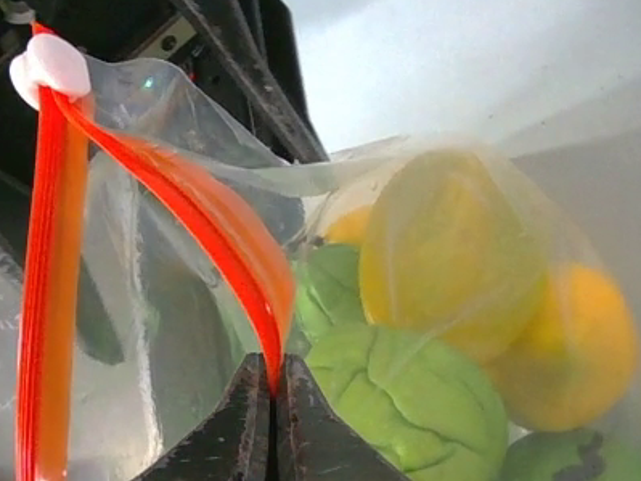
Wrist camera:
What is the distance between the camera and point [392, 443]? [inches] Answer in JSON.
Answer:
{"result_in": 7.4}
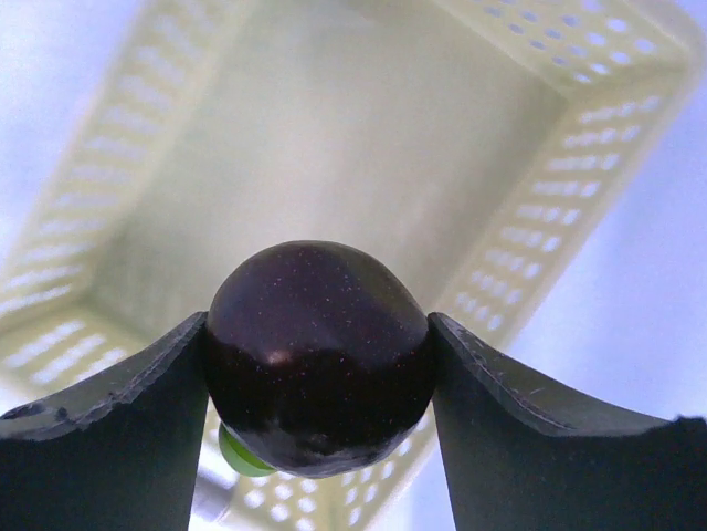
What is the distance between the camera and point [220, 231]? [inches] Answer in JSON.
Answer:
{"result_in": 11.0}
